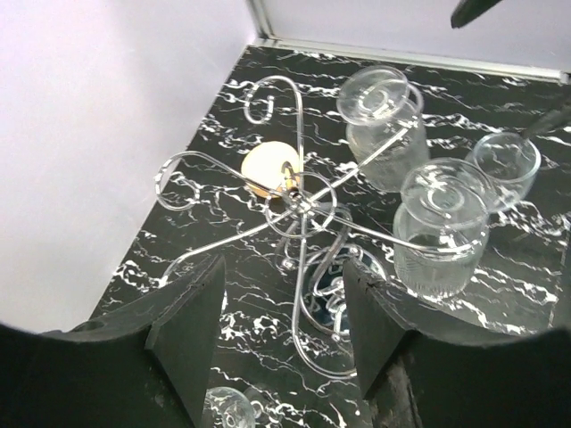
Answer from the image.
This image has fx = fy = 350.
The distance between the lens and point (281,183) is 0.621 m.
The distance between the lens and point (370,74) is 0.288 m.
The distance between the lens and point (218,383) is 0.549 m.
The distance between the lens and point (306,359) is 0.523 m.
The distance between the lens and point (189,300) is 0.095 m.
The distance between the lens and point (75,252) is 0.588 m.
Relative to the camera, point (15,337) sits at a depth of 0.039 m.
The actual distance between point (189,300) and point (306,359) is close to 0.473 m.
